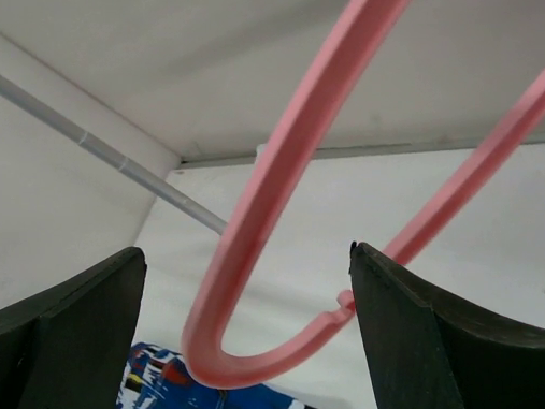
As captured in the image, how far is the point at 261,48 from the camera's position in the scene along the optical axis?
1.831ft

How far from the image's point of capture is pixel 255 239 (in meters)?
0.14

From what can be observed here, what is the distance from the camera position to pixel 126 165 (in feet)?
1.87

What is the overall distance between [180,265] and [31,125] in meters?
0.42

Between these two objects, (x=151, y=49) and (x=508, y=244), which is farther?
(x=151, y=49)

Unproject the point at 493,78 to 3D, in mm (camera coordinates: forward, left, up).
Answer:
(456, -237, 135)

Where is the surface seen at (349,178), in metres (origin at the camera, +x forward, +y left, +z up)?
(0.648, -0.117, 0.039)

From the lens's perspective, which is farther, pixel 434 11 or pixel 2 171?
pixel 2 171

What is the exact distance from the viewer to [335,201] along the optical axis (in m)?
0.65

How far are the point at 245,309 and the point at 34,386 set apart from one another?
592mm

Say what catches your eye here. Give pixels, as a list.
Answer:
- hanger (271, 185)

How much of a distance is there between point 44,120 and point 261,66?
29.1cm

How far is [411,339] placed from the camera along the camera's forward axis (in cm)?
9.0

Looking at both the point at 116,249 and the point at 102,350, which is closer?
the point at 102,350

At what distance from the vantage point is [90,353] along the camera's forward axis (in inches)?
3.96

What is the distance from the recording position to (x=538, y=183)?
465mm

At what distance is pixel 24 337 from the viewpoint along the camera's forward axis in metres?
0.07

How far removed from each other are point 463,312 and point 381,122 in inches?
21.64
